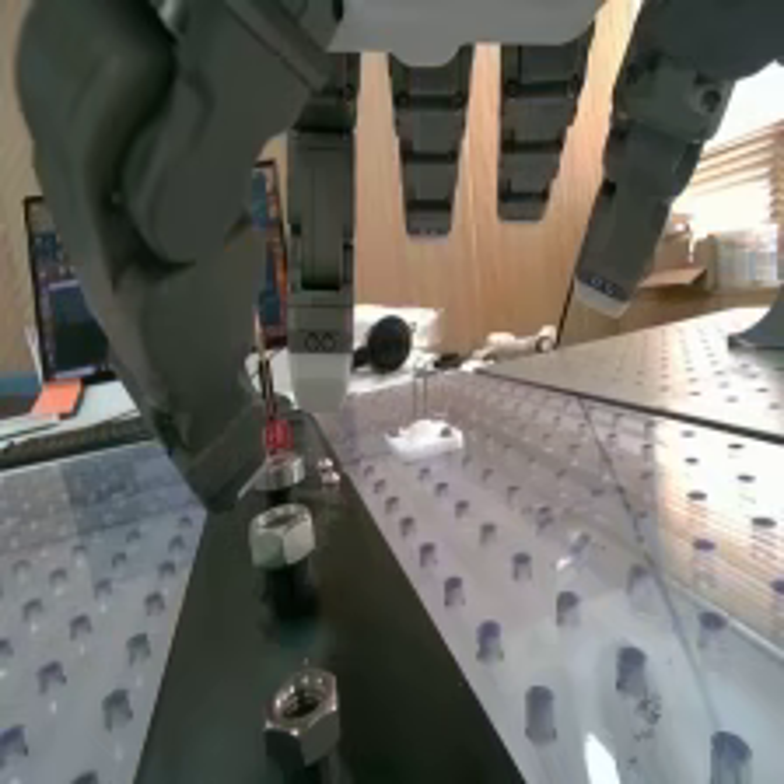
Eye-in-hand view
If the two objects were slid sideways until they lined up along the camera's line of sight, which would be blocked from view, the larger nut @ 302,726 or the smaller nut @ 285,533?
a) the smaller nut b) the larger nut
a)
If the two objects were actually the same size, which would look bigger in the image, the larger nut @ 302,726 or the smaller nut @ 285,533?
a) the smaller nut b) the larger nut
b)
